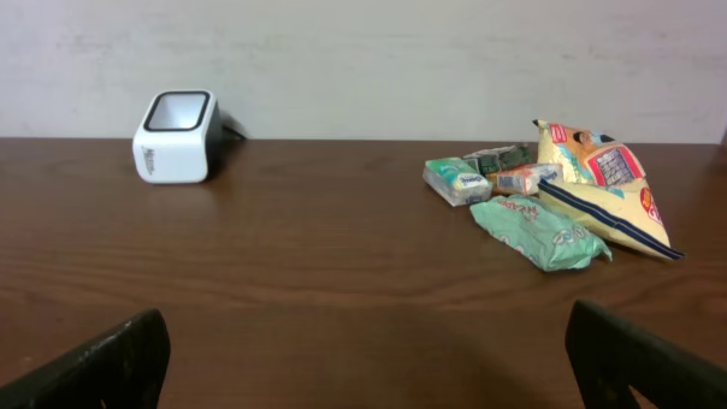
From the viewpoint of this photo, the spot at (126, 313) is 32 centimeters away.
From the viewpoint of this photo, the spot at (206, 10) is 52 centimeters away.
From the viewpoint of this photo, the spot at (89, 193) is 48 centimeters away.
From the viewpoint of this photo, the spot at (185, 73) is 57 centimeters away.
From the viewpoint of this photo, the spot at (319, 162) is 55 centimeters away.
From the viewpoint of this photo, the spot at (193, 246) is 39 centimeters away.
